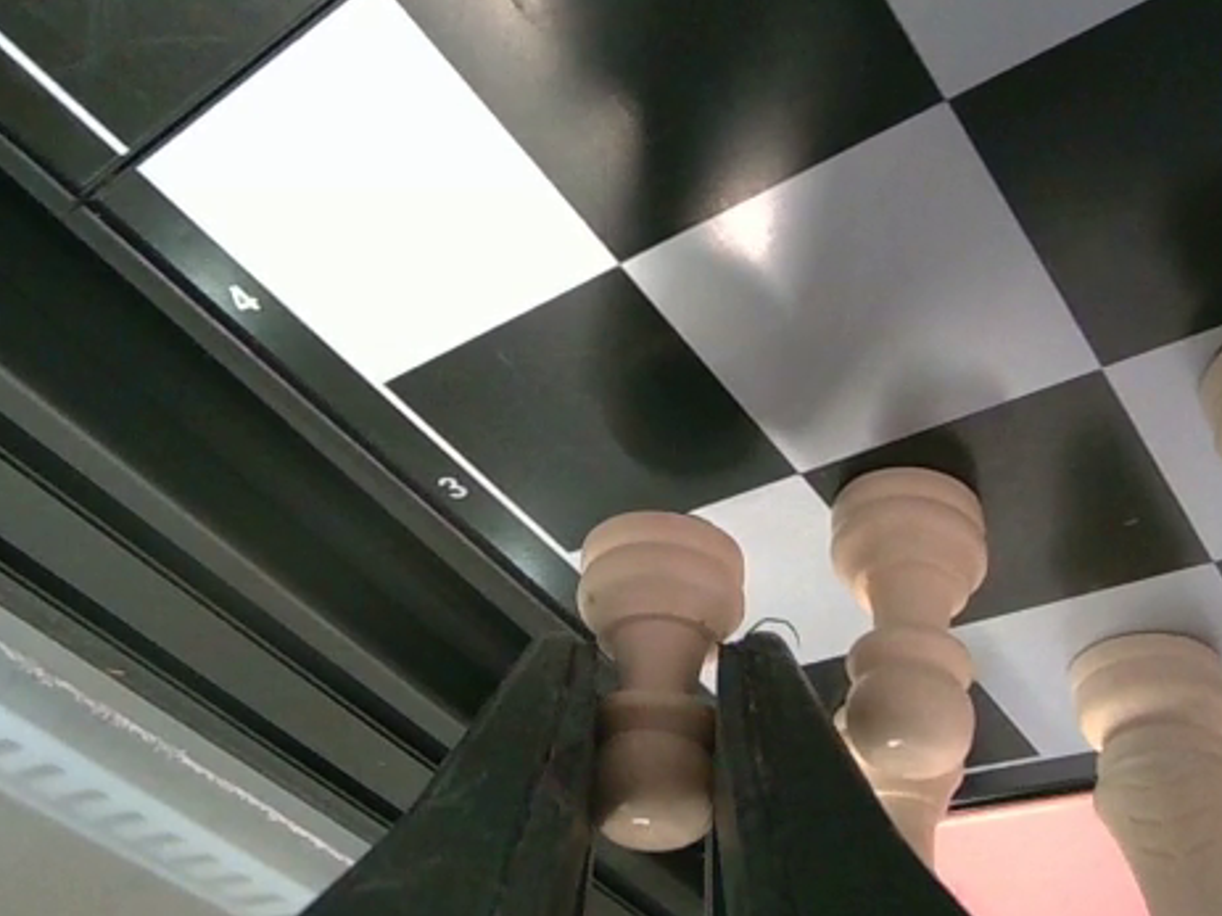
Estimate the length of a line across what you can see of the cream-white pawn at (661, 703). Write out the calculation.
Actual size ≈ 2.9 cm
Edges: (661, 513), (661, 851)
Size in the image = 851 - 513 = 338 px
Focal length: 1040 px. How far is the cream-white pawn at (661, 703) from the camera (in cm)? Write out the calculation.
Distance = focal length * actual size / size in the image = 1040 * 2.9 / 338 = 8.9 cm
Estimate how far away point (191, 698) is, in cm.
19.9
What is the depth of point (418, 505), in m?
0.120
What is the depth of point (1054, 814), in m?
0.149
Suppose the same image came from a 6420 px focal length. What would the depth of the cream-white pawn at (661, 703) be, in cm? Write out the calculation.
Distance = focal length * actual size / size in the image = 6420 * 2.9 / 338 = 55.1 cm
